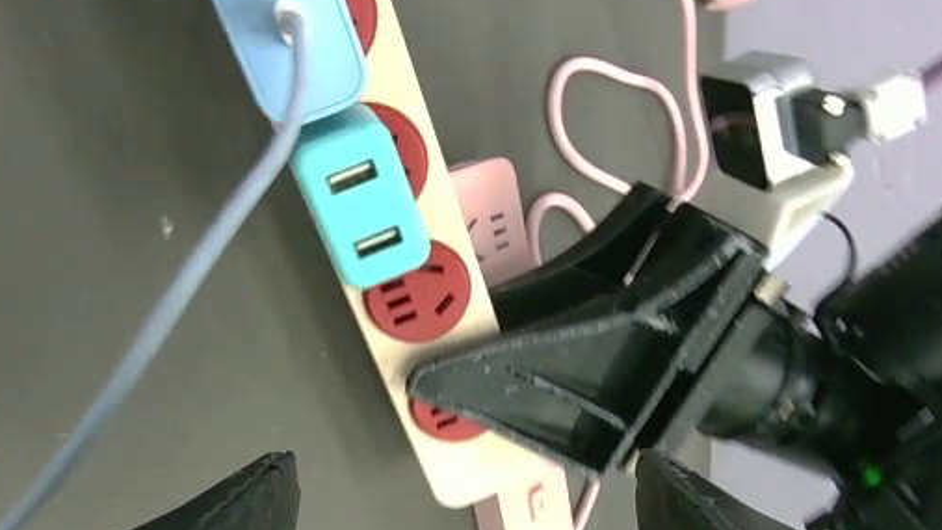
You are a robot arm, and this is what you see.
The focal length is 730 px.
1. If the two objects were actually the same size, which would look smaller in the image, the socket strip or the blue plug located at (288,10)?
the socket strip
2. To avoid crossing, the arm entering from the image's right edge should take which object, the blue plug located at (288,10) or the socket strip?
the socket strip
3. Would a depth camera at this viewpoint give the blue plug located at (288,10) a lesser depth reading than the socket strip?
yes
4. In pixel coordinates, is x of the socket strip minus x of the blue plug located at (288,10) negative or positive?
positive
